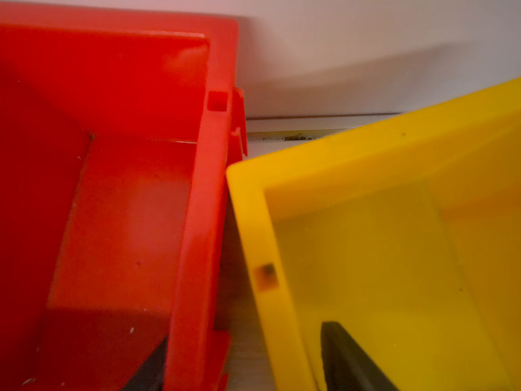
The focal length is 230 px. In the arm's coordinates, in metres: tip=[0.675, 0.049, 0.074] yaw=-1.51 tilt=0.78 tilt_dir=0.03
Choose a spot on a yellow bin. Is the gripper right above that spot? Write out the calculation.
Yellow bin: at (401, 220)
Where the gripper would land: (245, 320)
Error right in the image ≈ 0.102 m
Error up in the image ≈ 0.058 m
Image right, in the arm's axes = (cos(yaw), sin(yaw)) = (cos(-1.51), sin(-1.51)) = (0.061, -0.998)
Image up, in the arm's axes = (-sin(yaw), cos(yaw)) = (0.998, 0.061)
Move = error right × image right + error up × image up = 0.102 × (0.061, -0.998) + 0.058 × (0.998, 0.061) = (0.064, -0.098) m
Target = tip + move = (0.675, 0.049) + (0.064, -0.098) = (0.739, -0.049) m
Length of the move = √(0.064² + (-0.098)²) = 0.117 m
Lined up (within 0.02 m)? 0.117 ≥ 0.02, so no
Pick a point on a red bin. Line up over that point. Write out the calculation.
Red bin: at (78, 130)
Where the gripper would land: (245, 320)
Error right in the image ≈ -0.113 m
Error up in the image ≈ 0.111 m
Image right, in the arm's axes = (cos(yaw), sin(yaw)) = (cos(-1.51), sin(-1.51)) = (0.061, -0.998)
Image up, in the arm's axes = (-sin(yaw), cos(yaw)) = (0.998, 0.061)
Move = error right × image right + error up × image up = -0.113 × (0.061, -0.998) + 0.111 × (0.998, 0.061) = (0.104, 0.120) m
Target = tip + move = (0.675, 0.049) + (0.104, 0.120) = (0.779, 0.169) m
Length of the move = √(0.104² + 0.120²) = 0.159 m
Already lined up (within 0.02 m)? 0.159 ≥ 0.02, so no
